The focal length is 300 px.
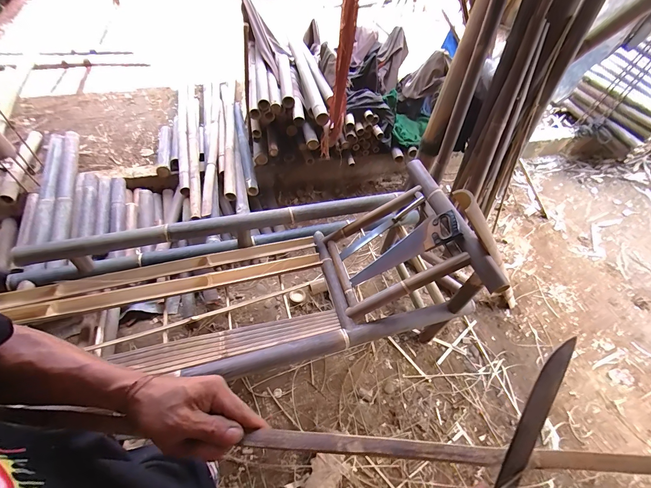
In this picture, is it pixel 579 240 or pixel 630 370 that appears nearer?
pixel 630 370

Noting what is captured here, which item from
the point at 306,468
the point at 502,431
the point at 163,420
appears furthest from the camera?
the point at 502,431

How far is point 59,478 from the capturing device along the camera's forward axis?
0.906 feet

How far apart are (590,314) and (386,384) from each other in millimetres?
1221

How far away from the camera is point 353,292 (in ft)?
3.91

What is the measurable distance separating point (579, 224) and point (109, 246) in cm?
268.2

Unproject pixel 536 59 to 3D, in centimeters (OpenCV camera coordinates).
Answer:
(86.4, -75.6, 124.4)

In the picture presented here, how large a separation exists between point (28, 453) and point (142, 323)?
48.47 inches

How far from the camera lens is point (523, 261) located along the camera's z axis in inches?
70.84

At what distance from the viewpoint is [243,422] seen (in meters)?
0.31

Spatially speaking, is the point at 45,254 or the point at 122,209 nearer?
the point at 45,254

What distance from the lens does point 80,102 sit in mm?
1844

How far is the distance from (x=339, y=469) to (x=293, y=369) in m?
0.41

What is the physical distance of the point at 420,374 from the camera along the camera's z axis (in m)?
1.36

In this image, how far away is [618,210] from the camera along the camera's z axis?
214.9cm

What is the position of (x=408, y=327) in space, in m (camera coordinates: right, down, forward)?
(0.324, 0.327, 1.186)

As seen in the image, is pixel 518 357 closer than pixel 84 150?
Yes

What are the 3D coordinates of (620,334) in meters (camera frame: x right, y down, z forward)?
(1.518, 0.464, 1.562)

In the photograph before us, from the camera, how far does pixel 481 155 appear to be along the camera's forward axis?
1.48 metres

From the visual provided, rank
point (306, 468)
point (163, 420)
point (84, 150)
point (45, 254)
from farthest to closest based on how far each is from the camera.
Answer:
point (84, 150), point (306, 468), point (45, 254), point (163, 420)

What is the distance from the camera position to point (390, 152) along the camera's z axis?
192.6 centimetres

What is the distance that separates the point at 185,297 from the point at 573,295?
6.735 ft

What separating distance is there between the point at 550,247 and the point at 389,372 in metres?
1.35
